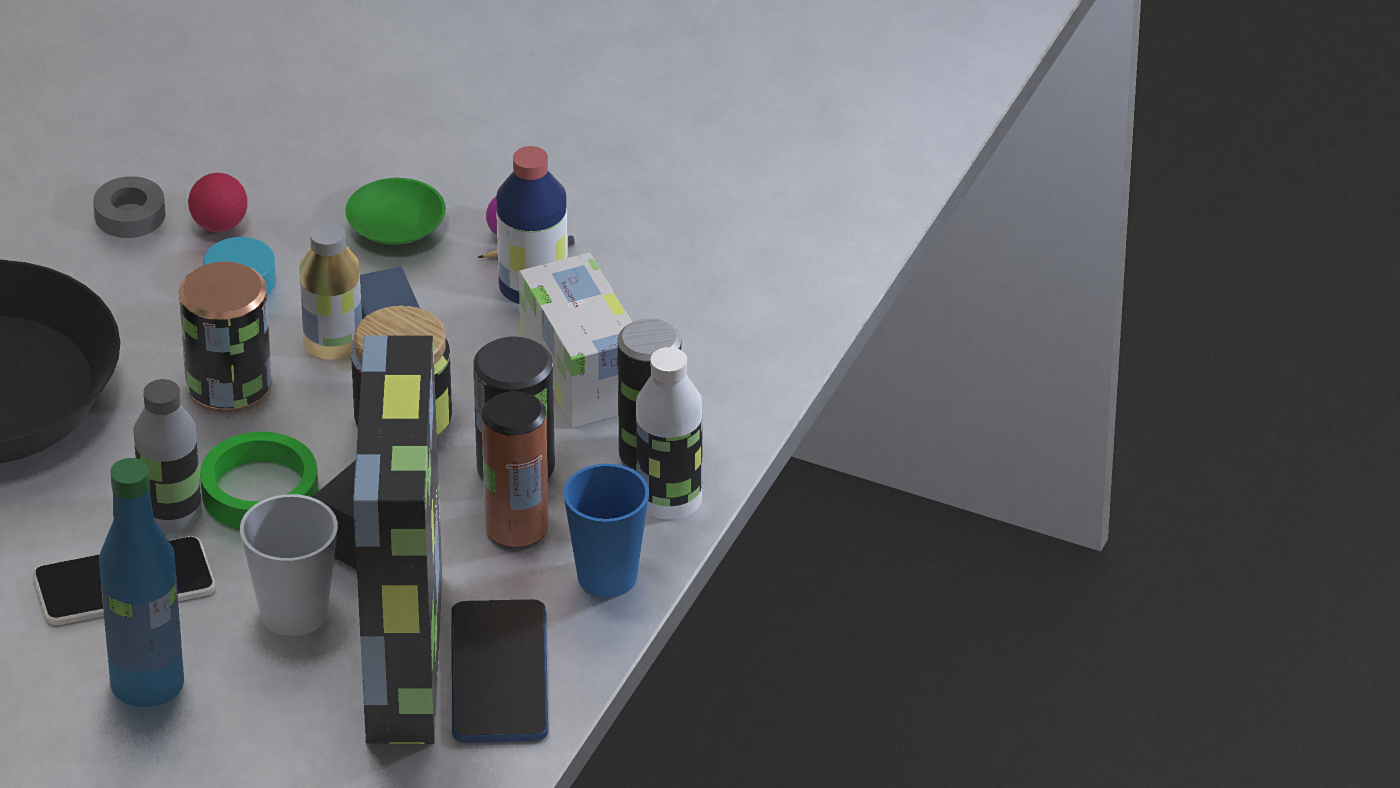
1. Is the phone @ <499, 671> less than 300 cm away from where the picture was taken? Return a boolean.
false
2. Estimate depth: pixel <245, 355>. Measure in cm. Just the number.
511
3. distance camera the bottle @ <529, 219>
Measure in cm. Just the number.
518
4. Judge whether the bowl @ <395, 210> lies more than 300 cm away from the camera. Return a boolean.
true
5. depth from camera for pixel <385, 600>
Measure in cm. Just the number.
474
